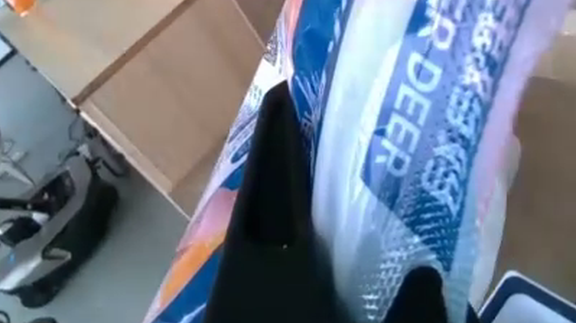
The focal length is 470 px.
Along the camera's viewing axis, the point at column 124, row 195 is 2.21 m out.
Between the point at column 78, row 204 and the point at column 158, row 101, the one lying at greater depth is the point at column 78, row 204.
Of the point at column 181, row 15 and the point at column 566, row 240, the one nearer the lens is the point at column 566, row 240.
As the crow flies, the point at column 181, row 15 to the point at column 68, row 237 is 1.44 m.
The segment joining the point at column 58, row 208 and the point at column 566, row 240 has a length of 1.96 m.
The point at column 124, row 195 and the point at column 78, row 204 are 0.30 m apart.
